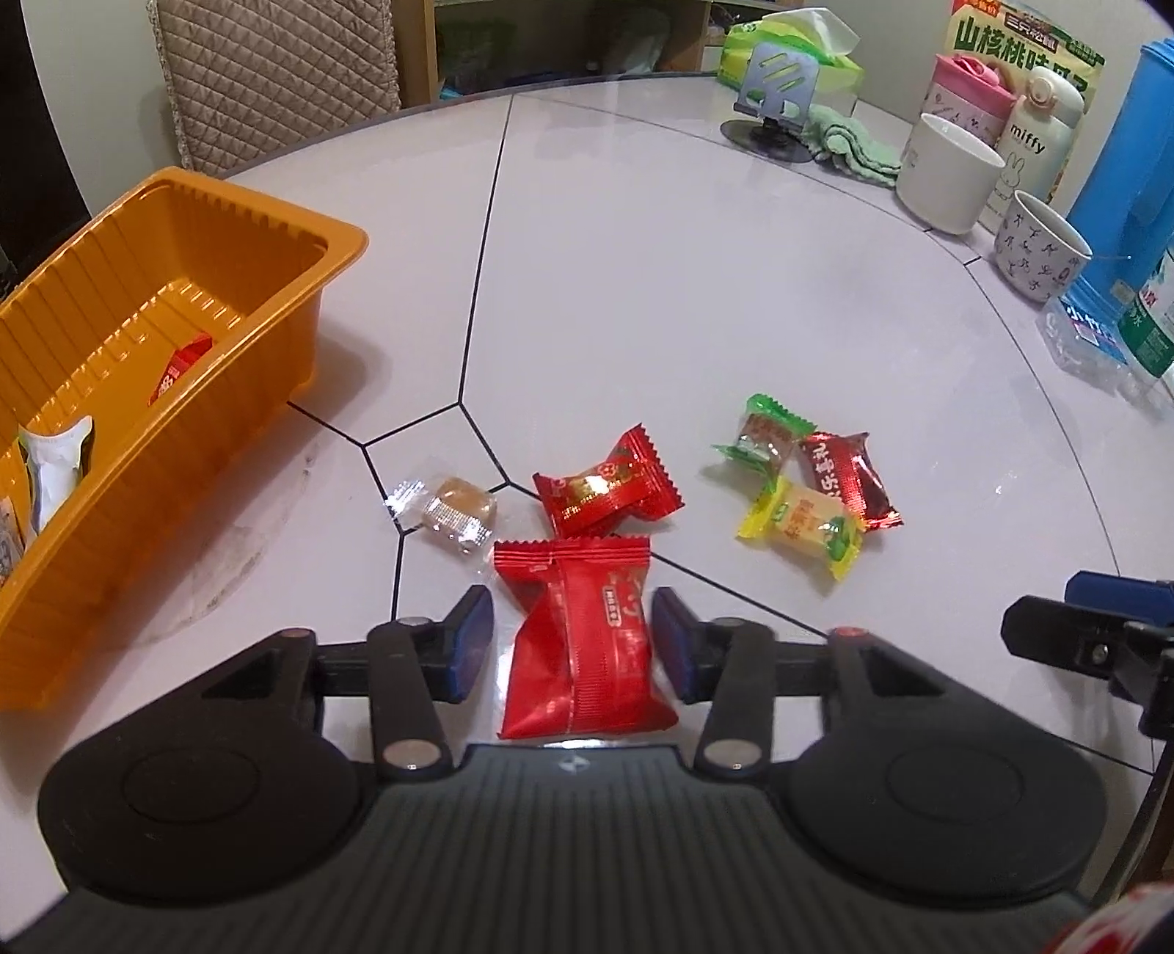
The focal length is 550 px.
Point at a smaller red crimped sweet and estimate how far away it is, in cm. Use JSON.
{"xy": [604, 487], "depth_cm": 18.7}
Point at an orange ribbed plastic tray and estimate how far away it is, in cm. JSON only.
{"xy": [219, 213], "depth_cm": 21.2}
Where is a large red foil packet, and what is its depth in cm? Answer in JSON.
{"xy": [579, 638], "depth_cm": 14.6}
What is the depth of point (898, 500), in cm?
21.3
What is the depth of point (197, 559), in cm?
17.9
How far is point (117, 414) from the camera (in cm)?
21.1
